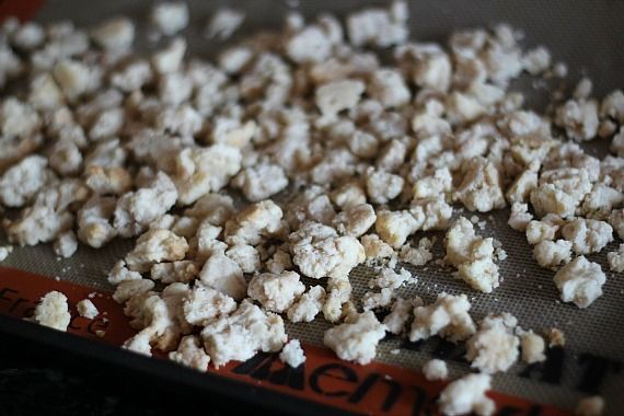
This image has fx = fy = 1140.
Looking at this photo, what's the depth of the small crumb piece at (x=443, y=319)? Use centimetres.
around 40.9 cm
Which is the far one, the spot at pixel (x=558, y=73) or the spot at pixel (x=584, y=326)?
the spot at pixel (x=558, y=73)
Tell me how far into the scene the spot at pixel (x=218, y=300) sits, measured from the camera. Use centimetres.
around 42.5 cm
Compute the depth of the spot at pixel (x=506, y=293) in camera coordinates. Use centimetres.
around 42.4 cm
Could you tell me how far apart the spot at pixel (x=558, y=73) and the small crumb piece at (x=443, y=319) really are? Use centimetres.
around 16.4 cm
